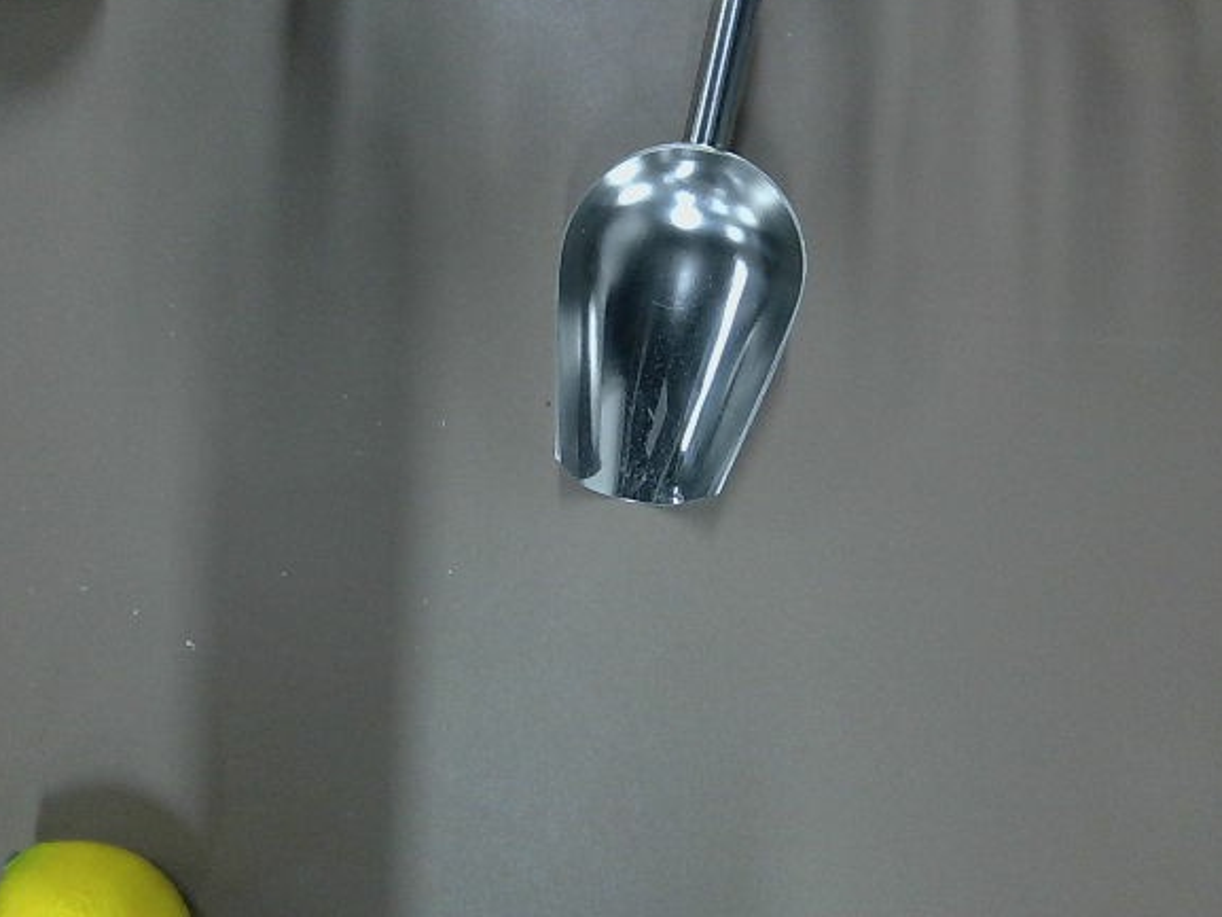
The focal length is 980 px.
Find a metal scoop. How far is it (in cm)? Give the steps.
Pixel: (683, 244)
Edges: (586, 196), (789, 205)
Span in the image = √((789 − 586)² + (205 − 196)²) = 203 px
Physical span ≈ 8.0 cm
Depth = focal length × physical span / span in the image = 980 × 8.0 / 203 = 38.6 cm
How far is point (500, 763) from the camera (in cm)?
42.3
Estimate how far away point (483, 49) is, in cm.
42.5
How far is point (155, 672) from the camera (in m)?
0.42
